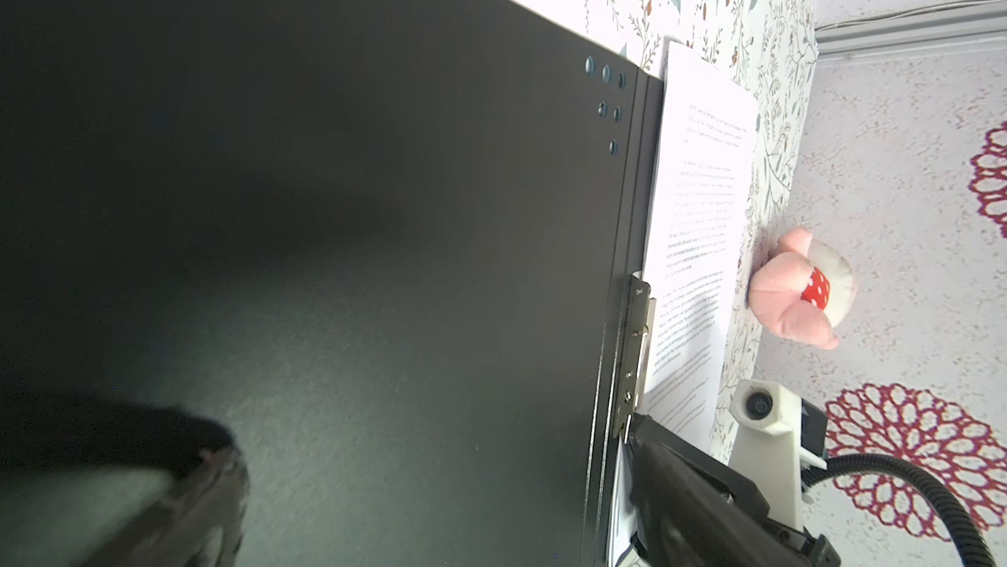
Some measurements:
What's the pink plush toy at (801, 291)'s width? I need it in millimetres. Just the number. 116
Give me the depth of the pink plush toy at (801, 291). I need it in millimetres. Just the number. 444
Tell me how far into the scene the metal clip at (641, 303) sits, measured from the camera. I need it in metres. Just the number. 0.233
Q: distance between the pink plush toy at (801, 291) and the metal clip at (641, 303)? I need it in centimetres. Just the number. 35.3
